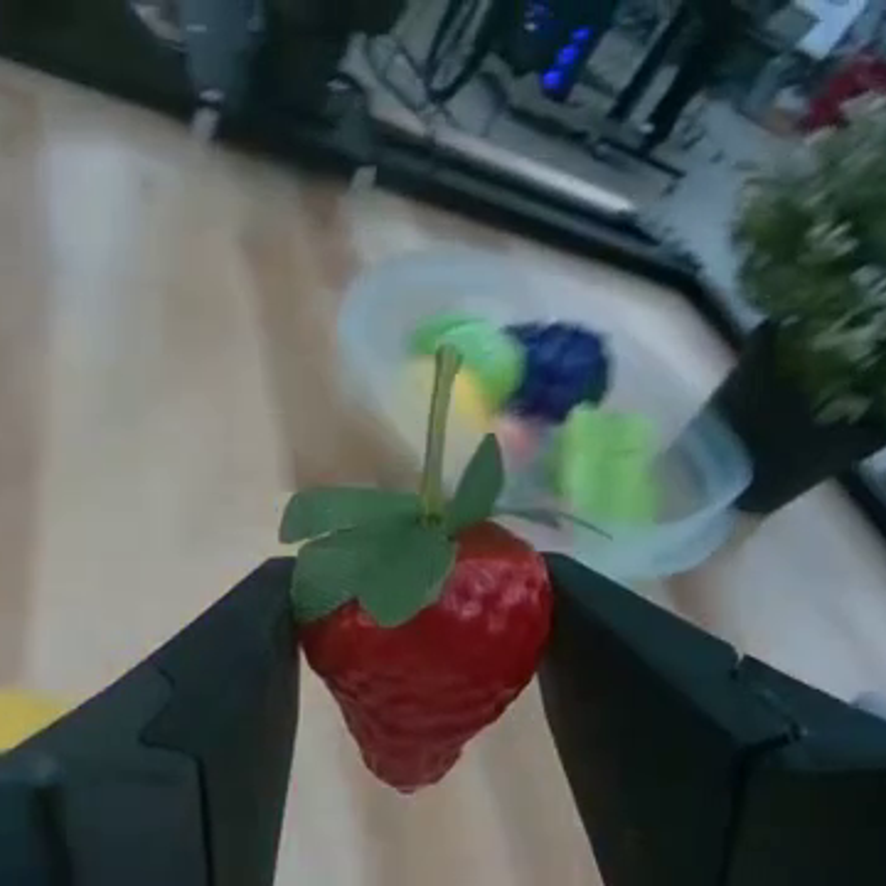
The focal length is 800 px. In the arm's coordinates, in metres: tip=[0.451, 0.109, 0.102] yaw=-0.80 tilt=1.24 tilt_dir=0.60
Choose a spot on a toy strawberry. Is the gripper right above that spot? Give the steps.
Toy strawberry: at (422, 586)
Where the gripper would land: (418, 583)
Error right in the image ≈ -0.008 m
Error up in the image ≈ -0.012 m
Image right, in the arm's axes = (cos(yaw), sin(yaw)) = (cos(-0.80), sin(-0.80)) = (0.697, -0.717)
Image up, in the arm's axes = (-sin(yaw), cos(yaw)) = (0.717, 0.697)
Move = error right * image right + error up * image up = -0.008 * (0.697, -0.717) + (-0.012) * (0.717, 0.697) = (-0.014, -0.003) m
Goal = tip + move = (0.451, 0.109) + (-0.014, -0.003) = (0.437, 0.106) m
Distance to move = sqrt((-0.014)^2 + (-0.003)^2) = 0.014 m
Lined up (within 0.02 m)? 0.014 < 0.02, so yes
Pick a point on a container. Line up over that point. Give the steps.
Container: at (422, 284)
Where the gripper would land: (418, 583)
Error right in the image ≈ 0.067 m
Error up in the image ≈ 0.251 m
Image right, in the arm's axes = (cos(yaw), sin(yaw)) = (cos(-0.80), sin(-0.80)) = (0.697, -0.717)
Image up, in the arm's axes = (-sin(yaw), cos(yaw)) = (0.717, 0.697)
Move = error right * image right + error up * image up = 0.067 * (0.697, -0.717) + 0.251 * (0.717, 0.697) = (0.227, 0.127) m
Goal = tip + move = (0.451, 0.109) + (0.227, 0.127) = (0.678, 0.236) m
Distance to move = sqrt(0.227^2 + 0.127^2) = 0.260 m
Already lined up (within 0.02 m)? 0.260 >= 0.02, so no
